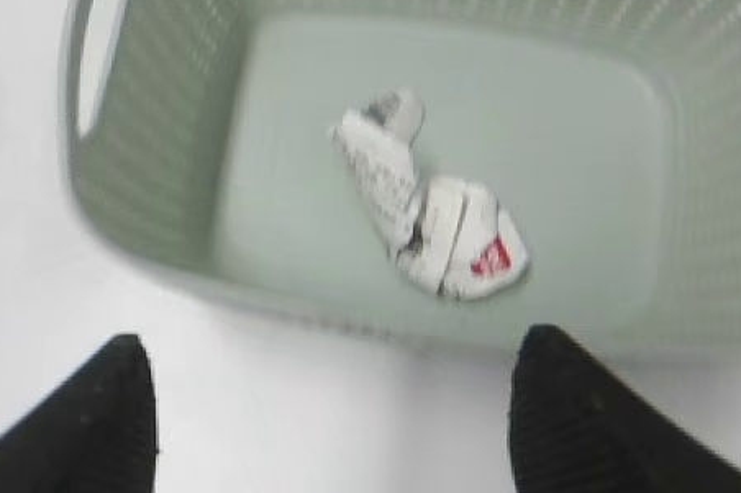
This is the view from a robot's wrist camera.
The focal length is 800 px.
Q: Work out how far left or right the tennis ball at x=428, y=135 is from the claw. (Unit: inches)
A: No tennis ball in view.
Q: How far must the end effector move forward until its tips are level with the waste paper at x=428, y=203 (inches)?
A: 5.8
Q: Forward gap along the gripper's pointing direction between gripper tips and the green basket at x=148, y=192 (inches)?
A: 5.0
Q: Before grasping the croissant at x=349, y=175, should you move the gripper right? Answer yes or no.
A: No croissant visible.
